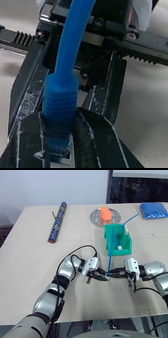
- farther from viewpoint the spot at pixel 34,152 vs the spot at pixel 29,52: spot at pixel 29,52
- the spot at pixel 68,57 camera depth (mm): 78
- range the spot at pixel 134,15 to the spot at pixel 68,57 (mm): 87
- the spot at pixel 137,33 observed depth (mm): 136
- range the spot at pixel 29,52 to the spot at pixel 128,6 (mm): 50
